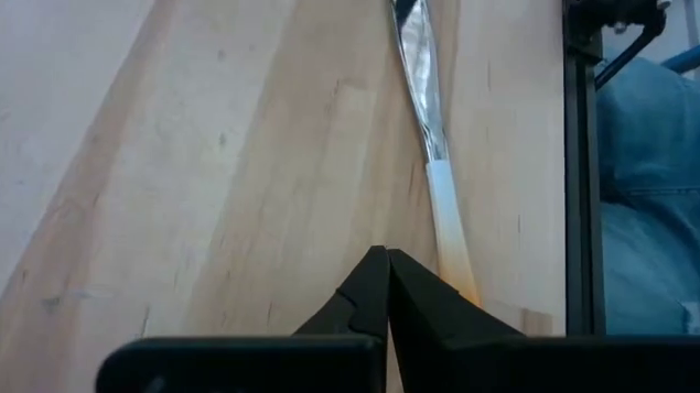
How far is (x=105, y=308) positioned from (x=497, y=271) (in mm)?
143

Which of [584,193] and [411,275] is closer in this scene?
[411,275]

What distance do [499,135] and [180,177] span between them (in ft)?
0.46

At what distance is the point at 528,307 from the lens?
14.9 cm

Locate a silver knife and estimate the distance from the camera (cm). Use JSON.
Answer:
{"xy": [422, 98], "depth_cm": 15.8}

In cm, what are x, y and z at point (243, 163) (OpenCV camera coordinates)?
(-3.9, -1.2, 13.0)

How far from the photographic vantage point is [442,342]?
0.188ft

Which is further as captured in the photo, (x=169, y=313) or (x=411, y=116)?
(x=411, y=116)

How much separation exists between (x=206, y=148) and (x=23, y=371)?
0.08 metres

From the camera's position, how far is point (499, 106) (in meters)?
0.17

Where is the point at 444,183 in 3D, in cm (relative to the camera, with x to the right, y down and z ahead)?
(4.0, -0.6, 14.9)

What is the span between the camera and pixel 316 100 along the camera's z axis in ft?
0.48

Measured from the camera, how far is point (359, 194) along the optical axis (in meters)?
0.14

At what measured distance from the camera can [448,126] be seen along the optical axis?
16.2 centimetres

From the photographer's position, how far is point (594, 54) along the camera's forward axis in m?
0.19

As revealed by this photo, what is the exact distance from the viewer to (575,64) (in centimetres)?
19.6

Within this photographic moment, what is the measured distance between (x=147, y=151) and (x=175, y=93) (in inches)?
0.96

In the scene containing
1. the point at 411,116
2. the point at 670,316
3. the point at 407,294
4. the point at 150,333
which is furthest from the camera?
the point at 670,316
